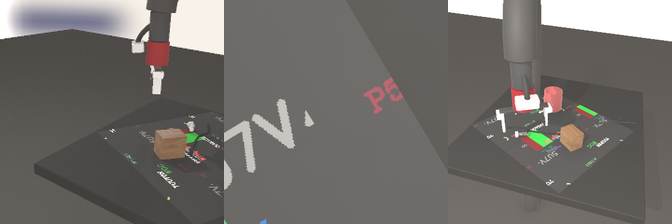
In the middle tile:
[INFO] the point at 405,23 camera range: 213 millimeters
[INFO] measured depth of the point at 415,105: 217 millimeters
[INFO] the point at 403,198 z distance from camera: 221 millimeters
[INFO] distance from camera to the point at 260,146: 227 millimeters
